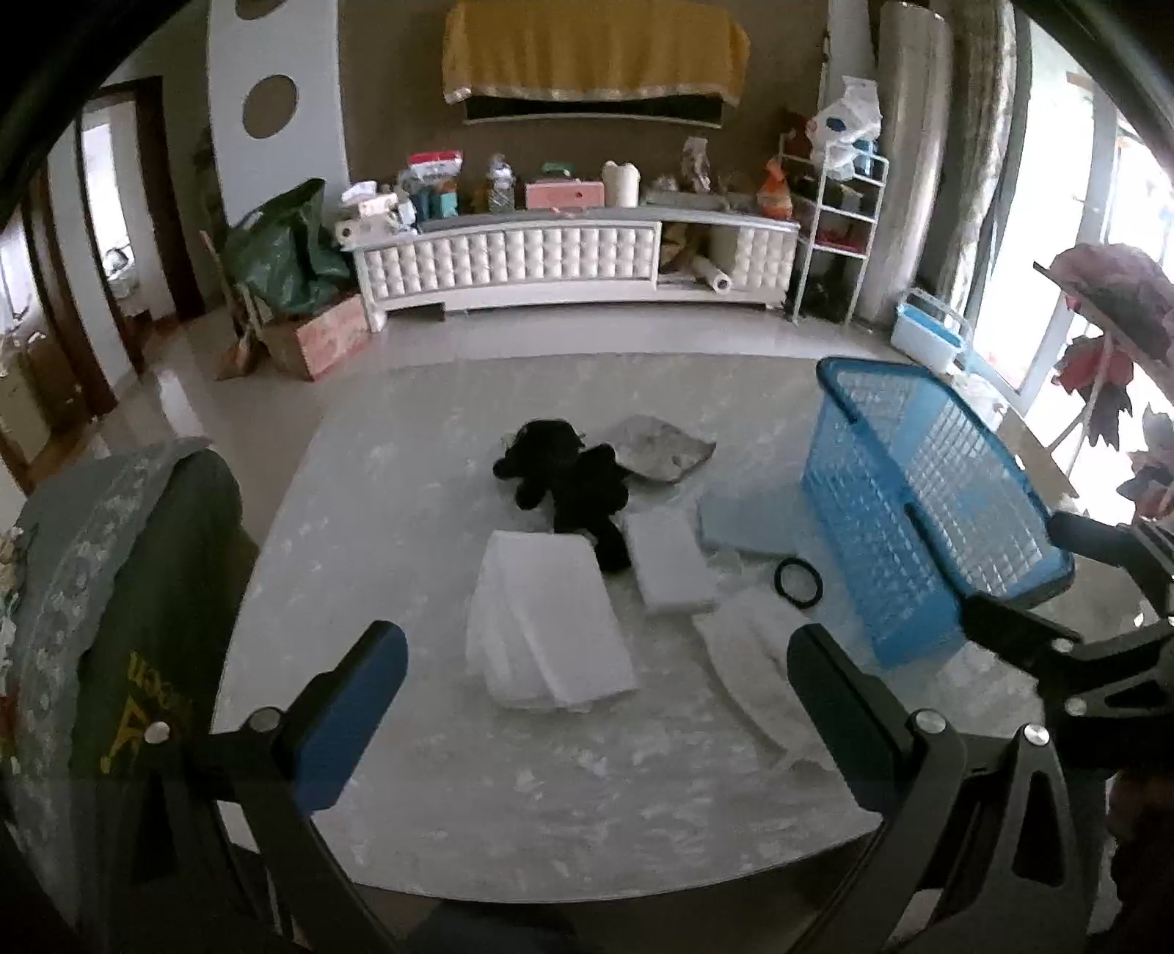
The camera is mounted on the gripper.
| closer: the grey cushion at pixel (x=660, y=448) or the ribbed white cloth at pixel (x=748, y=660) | the ribbed white cloth |
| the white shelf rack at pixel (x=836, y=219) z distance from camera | 145 cm |
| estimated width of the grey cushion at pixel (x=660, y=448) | 10 cm |
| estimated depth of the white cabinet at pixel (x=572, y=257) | 147 cm |
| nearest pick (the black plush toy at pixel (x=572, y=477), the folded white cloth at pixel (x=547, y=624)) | the folded white cloth |
